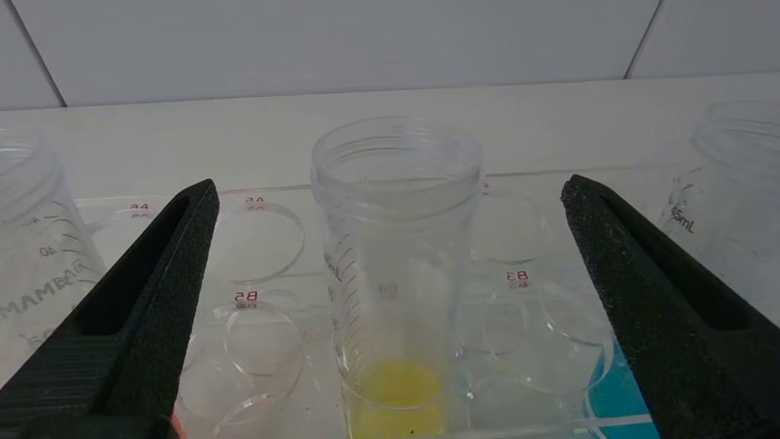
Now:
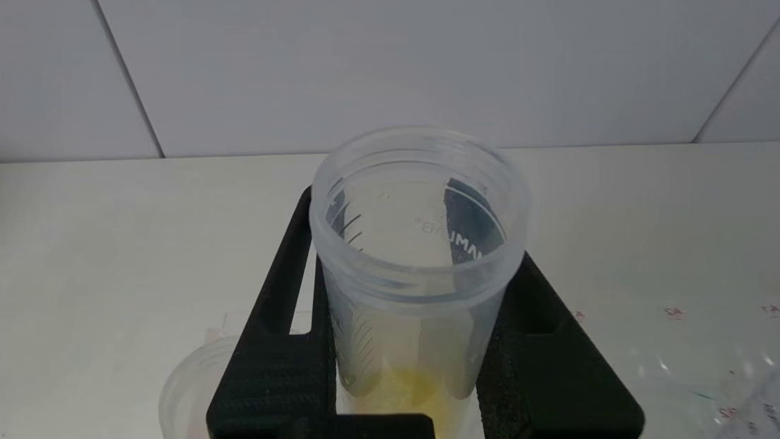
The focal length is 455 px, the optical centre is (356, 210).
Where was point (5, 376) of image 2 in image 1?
out of view
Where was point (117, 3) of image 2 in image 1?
out of view
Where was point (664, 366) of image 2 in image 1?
hidden
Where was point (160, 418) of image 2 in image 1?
hidden
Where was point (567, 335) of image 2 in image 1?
on the gripper
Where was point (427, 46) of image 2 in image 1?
out of view
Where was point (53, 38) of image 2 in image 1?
out of view
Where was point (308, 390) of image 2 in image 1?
on the gripper
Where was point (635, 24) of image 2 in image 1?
out of view
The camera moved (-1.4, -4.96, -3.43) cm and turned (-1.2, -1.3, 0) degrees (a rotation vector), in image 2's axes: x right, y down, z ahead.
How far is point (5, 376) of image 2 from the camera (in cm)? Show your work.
Same point in image 1: out of view, so can't triangulate
Depth: about 23.8 cm
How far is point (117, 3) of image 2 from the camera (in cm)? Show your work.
Same point in image 1: out of view, so can't triangulate
Depth: about 25.3 cm
